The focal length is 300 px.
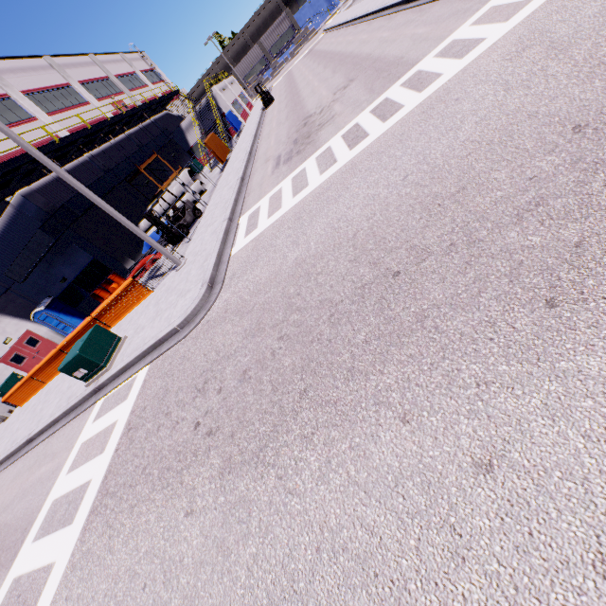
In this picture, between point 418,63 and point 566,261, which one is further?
point 418,63

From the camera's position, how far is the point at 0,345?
2012 centimetres

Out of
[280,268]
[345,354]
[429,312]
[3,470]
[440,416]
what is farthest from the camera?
[3,470]

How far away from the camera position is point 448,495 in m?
2.40

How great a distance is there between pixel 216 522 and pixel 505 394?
359cm

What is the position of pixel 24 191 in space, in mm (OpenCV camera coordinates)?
(-16623, -6632, 18062)

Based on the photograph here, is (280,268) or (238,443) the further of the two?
(280,268)

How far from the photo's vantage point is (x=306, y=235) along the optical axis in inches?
277

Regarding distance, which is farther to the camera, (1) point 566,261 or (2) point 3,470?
(2) point 3,470

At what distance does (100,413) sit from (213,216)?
30.6 ft

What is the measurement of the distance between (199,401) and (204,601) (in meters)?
2.98

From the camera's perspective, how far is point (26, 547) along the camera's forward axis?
6.80 metres

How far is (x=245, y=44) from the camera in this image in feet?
235

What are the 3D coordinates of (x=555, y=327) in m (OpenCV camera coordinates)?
(2.18, 0.21, 2.62)

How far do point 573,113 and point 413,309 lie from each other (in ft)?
11.0

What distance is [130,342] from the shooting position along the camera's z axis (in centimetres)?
1052

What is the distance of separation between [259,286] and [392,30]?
15535mm

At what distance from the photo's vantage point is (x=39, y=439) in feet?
37.5

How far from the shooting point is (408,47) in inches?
428

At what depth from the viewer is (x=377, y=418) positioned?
10.5 ft

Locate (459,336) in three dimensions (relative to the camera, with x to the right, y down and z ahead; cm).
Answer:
(162, 35, 313)

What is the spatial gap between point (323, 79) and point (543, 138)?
778 inches

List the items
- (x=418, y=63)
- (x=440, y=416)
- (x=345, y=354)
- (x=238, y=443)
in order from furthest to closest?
(x=418, y=63)
(x=238, y=443)
(x=345, y=354)
(x=440, y=416)
